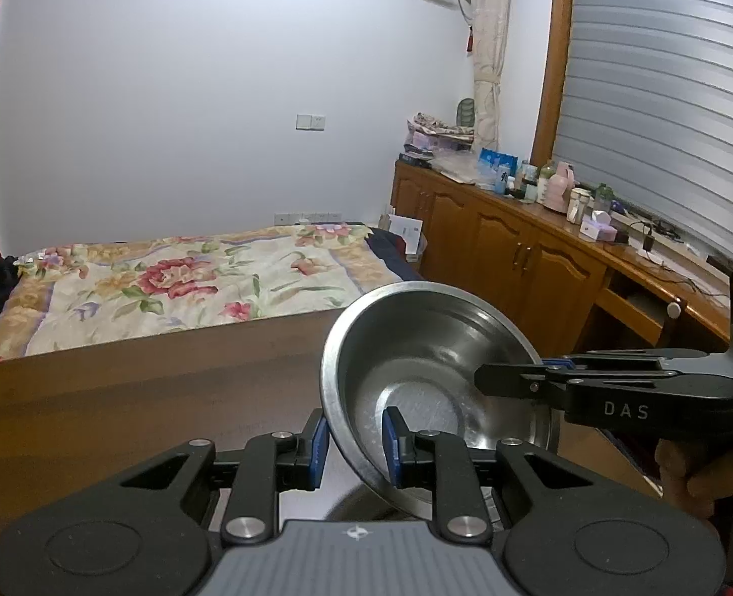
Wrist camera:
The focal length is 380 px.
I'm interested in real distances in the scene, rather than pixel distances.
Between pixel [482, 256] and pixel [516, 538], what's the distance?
Approximately 164.3cm
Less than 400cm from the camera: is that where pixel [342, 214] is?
Yes
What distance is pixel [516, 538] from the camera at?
Approximately 5.1cm
